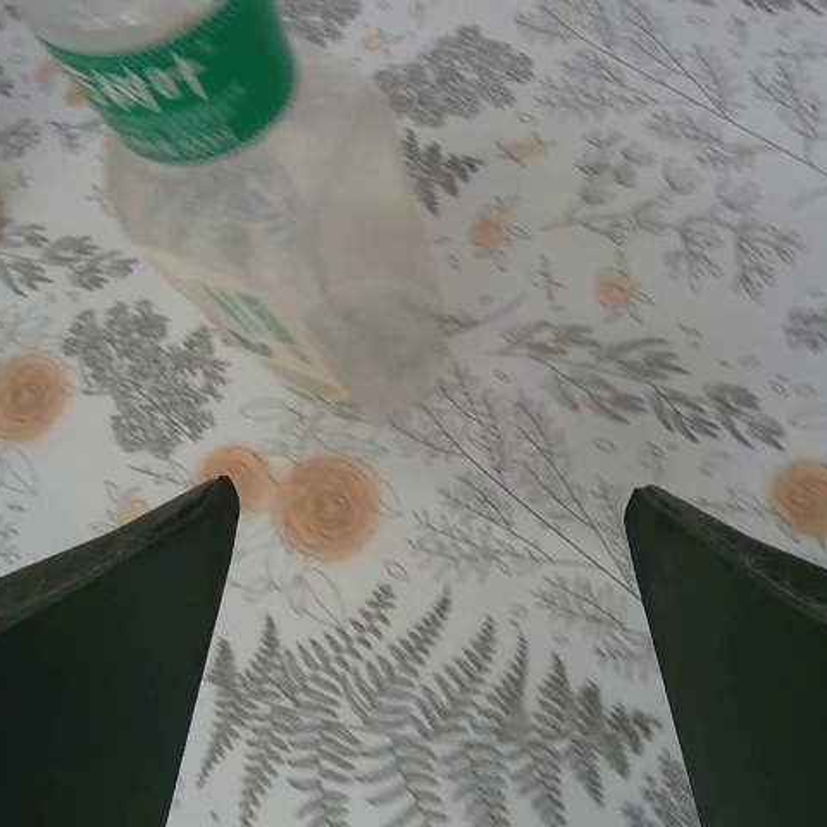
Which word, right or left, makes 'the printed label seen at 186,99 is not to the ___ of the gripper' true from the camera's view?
Right

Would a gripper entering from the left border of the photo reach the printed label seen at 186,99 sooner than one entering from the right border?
Yes

